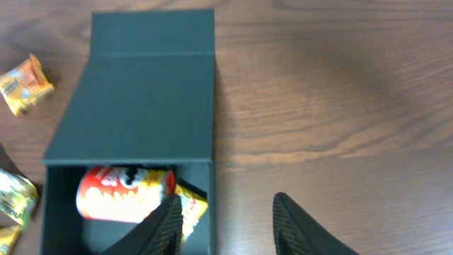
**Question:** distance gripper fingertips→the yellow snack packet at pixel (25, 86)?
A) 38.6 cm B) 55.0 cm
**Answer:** A

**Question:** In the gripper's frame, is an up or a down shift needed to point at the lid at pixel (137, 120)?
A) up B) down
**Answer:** B

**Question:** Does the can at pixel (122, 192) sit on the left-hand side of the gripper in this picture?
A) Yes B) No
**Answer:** A

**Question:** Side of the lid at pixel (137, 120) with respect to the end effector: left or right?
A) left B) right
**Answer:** A

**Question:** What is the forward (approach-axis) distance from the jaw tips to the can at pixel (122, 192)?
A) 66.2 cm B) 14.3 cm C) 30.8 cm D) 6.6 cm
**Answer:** B

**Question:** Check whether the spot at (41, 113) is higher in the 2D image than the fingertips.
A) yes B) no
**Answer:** A

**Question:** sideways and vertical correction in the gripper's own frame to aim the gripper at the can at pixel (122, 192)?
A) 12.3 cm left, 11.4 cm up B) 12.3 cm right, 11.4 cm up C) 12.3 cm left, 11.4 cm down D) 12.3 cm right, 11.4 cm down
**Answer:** C

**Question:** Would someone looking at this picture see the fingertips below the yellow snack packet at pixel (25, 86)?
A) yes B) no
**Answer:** A

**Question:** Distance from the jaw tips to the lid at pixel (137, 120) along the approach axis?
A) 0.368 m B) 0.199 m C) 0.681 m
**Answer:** B

